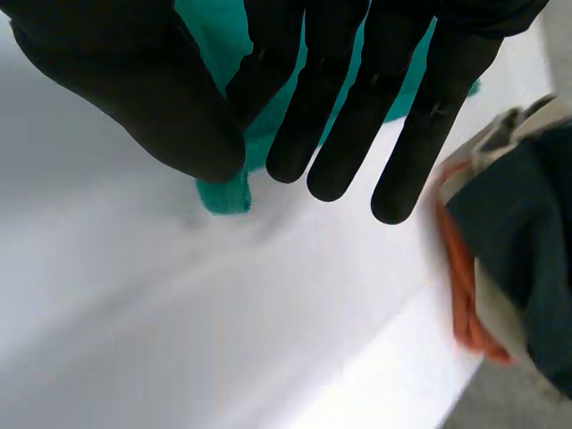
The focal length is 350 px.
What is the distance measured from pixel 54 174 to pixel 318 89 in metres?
0.118

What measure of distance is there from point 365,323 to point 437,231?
0.113m

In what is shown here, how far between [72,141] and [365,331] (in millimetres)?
229

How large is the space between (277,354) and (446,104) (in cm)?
17.6

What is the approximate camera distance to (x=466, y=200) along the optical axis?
0.273 m

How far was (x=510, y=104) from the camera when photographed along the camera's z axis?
1.509 ft

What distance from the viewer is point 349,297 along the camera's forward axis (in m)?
0.256

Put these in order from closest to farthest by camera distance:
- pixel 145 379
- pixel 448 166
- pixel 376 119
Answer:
pixel 376 119
pixel 145 379
pixel 448 166

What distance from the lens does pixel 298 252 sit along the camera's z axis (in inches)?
9.01

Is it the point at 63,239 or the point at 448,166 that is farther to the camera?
the point at 448,166

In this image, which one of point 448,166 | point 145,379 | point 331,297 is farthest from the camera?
point 448,166

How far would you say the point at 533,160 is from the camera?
257 mm

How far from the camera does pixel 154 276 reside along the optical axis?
177mm

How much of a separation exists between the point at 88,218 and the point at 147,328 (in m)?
0.062

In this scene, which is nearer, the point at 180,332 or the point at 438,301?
the point at 180,332

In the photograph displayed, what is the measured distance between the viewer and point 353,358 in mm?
264

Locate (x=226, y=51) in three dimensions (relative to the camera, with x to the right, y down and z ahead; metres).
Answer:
(-0.031, -0.089, 0.194)

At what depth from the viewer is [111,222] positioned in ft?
0.542

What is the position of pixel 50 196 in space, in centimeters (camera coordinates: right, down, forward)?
(-10.1, -0.7, 15.1)

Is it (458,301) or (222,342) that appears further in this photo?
(458,301)

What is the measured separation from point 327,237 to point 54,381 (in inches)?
6.63

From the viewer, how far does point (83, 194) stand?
15.8 cm

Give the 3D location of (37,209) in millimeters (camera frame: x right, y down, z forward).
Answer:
(-104, -1, 148)
